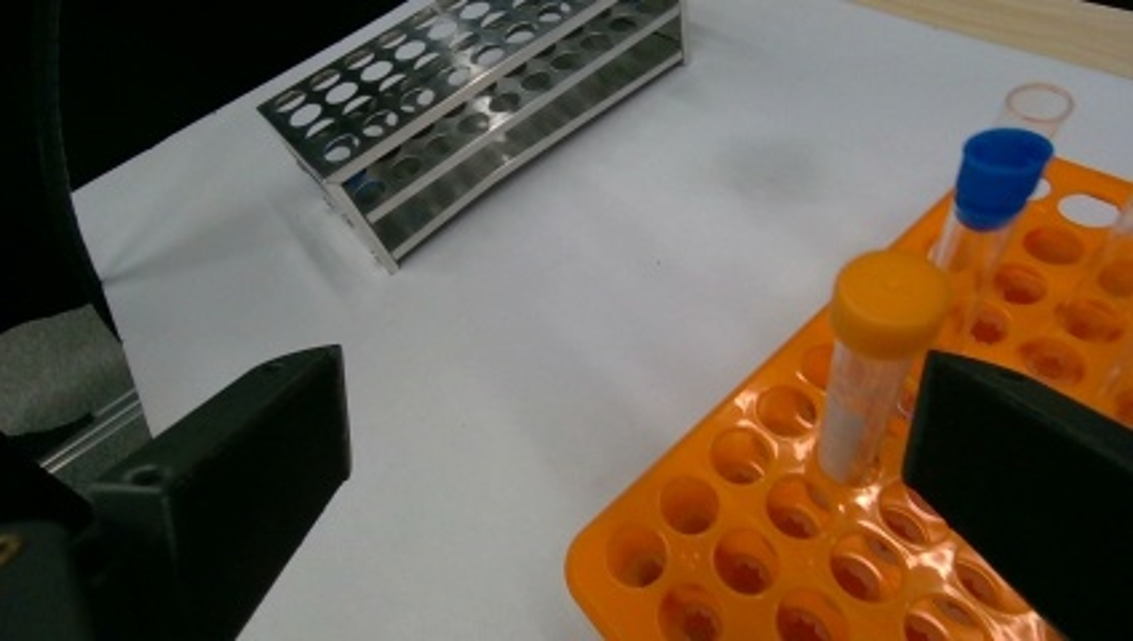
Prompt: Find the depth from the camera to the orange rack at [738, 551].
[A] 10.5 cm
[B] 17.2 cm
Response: B

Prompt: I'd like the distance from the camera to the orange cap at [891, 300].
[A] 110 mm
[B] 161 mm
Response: A

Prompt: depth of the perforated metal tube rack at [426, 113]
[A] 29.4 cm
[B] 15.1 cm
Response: A

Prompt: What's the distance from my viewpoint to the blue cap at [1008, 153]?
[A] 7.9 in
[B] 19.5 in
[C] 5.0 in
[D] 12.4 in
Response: C

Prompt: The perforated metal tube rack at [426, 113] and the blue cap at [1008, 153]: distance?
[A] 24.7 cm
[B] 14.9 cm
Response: A

